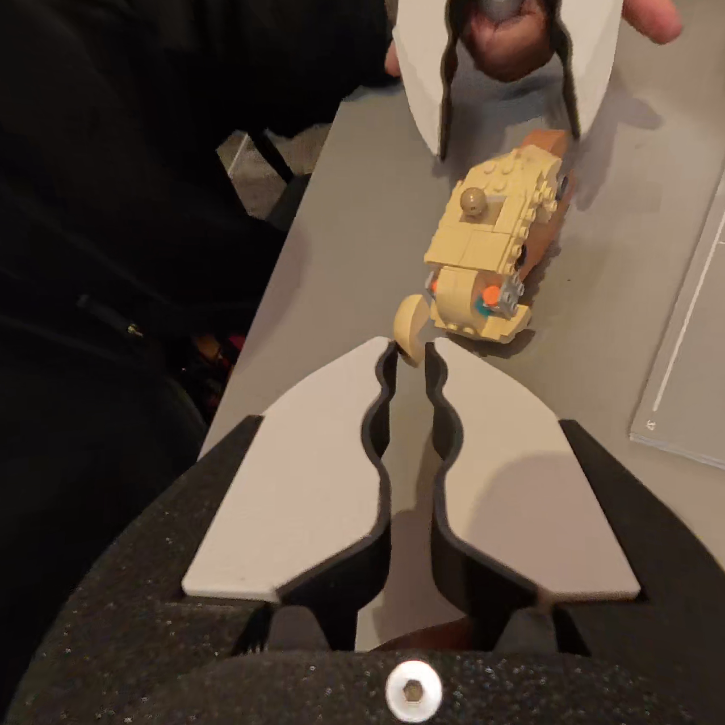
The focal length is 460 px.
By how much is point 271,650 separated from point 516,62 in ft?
0.94

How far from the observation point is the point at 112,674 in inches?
2.23

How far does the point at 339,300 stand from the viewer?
283 mm

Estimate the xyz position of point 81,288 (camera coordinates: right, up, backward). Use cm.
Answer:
(-14.5, 3.8, -26.2)

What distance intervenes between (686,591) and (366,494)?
0.05 meters

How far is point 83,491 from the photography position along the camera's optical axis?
0.800ft

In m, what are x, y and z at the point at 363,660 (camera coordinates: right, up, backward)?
(0.000, -0.034, -0.052)

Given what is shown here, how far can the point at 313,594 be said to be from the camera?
66mm

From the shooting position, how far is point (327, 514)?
0.07 meters

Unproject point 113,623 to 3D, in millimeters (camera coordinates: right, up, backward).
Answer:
(-31, -34, -62)

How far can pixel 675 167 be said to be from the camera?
0.21m

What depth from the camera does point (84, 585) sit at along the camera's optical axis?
67 millimetres

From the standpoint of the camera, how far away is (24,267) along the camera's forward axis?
250 mm

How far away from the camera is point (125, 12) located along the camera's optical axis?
0.999 feet
